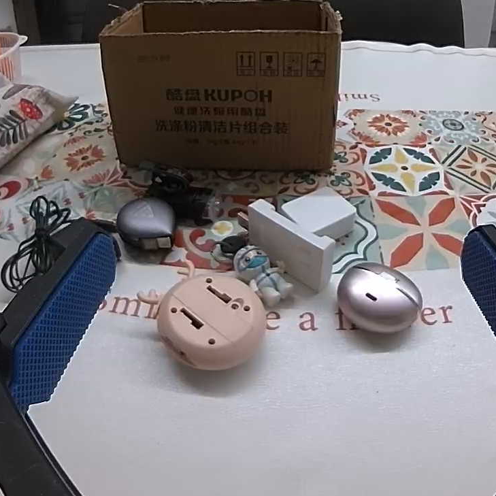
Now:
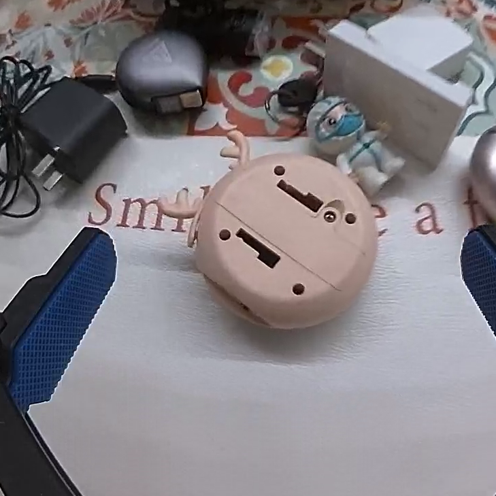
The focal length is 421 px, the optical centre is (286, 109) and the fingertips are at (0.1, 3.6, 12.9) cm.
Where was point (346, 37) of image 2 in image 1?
[259, 209]
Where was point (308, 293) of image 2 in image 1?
[217, 344]
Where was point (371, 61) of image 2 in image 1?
[272, 224]
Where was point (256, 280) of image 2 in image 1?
[188, 335]
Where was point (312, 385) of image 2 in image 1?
[222, 409]
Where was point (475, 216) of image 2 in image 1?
[342, 321]
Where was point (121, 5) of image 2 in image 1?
[121, 175]
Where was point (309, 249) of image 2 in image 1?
[220, 321]
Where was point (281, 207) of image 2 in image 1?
[207, 299]
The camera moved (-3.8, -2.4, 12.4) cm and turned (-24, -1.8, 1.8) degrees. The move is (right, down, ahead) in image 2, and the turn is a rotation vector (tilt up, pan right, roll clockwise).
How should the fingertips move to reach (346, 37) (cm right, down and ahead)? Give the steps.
In image 1: (259, 209)
Lens distortion: small
Corrected for the turn = (259, 209) rotated by (24, 1.8, -1.8) degrees = (273, 31)
Shift in x = 273 - 346 = -73 px
Pixels from centre = 273 - 286 = -13 px
Depth = (focal length * move right - pixels from centre * move ahead) / shift = (421 * (-3.8) - (-13) * 12.4) / (-73) = (-1599.8 - (-161.2)) / (-73) = -1438.6 / (-73) = 19.7 cm
Right of the camera ~ 2.9 cm
Down from the camera ~ -3.5 cm
From the fingertips = (right, down, depth) - fingertips = (2.9, -3.5, 19.7) - (0.1, 3.6, 12.9) = (2.8, -7.1, 6.8) cm
Between the fingers? no
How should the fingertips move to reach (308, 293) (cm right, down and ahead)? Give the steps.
In image 1: (217, 344)
Lens distortion: too large to triangulate
Depth by eye ~ 13.4 cm
Right of the camera ~ 0.8 cm
Down from the camera ~ 6.3 cm
From the fingertips = (right, down, depth) - fingertips = (0.8, 6.3, 13.4) - (0.1, 3.6, 12.9) = (0.7, 2.7, 0.5) cm
Between the fingers? no
